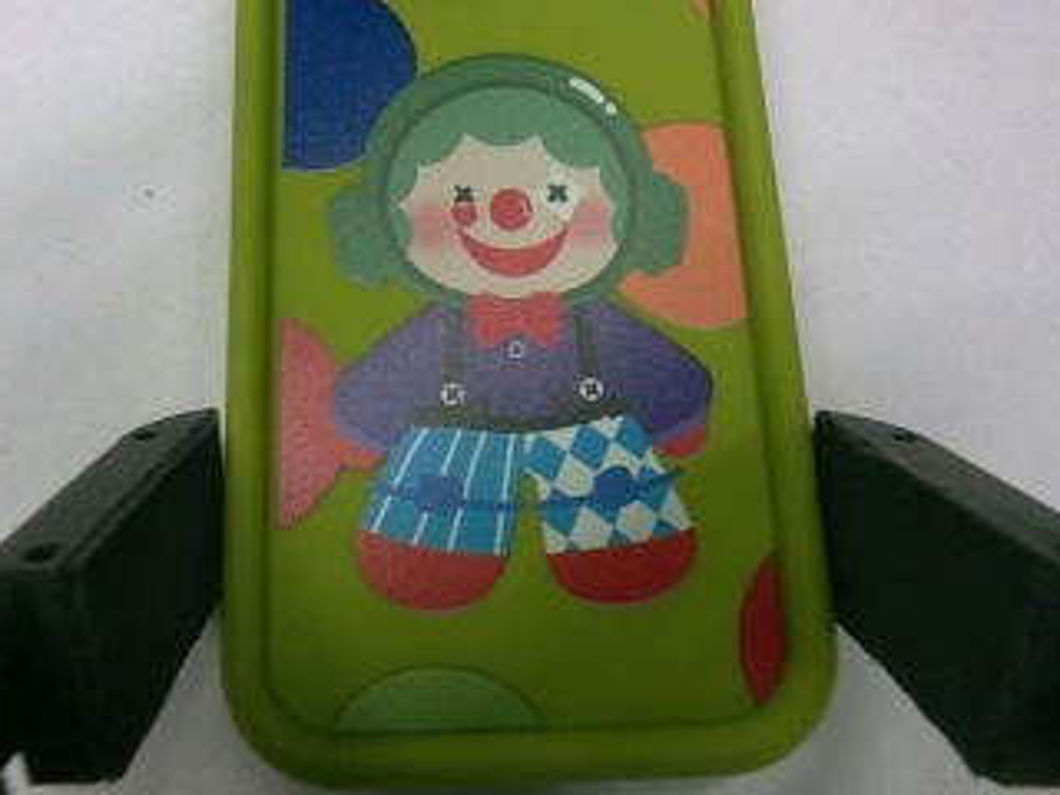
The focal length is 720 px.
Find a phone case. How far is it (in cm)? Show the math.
Location: (528, 591)
Endpoints: (230, 392), (799, 392)
Size in the image = 799 - 230 = 569 px
Physical size: about 7.0 cm
Depth = focal length * physical size / size in the image = 720 * 7.0 / 569 = 8.9 cm
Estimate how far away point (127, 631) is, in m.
0.066
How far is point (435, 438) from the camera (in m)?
0.087
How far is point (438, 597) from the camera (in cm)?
8.6
